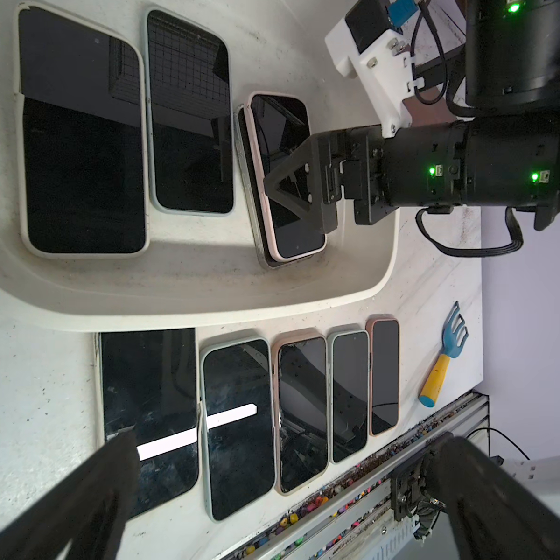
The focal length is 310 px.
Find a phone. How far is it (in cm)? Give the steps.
Pixel: (189, 113)
Edge pixels: (148, 113), (230, 110)
Span in the image = √((230 - 148)² + (113 - 110)²) = 82 px
True span ≈ 7.4 cm
Distance = focal length × true span / span in the image = 310 × 7.4 / 82 = 28.0 cm
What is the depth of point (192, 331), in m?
0.269
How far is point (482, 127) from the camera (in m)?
0.196
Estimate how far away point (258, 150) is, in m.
0.305
